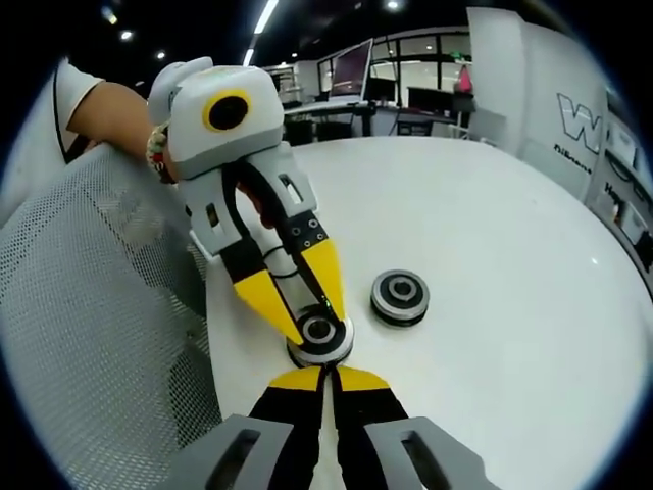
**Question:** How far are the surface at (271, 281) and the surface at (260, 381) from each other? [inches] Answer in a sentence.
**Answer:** Taking depth into account, the surface at (271, 281) and the surface at (260, 381) are 2.6 inches apart.

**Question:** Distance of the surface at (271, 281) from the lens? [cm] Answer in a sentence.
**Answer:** Relative to the camera, the surface at (271, 281) sits at a depth of 11.2 centimeters.

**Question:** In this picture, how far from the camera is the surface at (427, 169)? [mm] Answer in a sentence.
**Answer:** The distance from the camera to the surface at (427, 169) is 367 millimeters.

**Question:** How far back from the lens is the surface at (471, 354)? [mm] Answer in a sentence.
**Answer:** Seen from the camera, the surface at (471, 354) lies at a depth of 117 millimeters.

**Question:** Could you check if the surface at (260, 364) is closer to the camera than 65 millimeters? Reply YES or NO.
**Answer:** NO

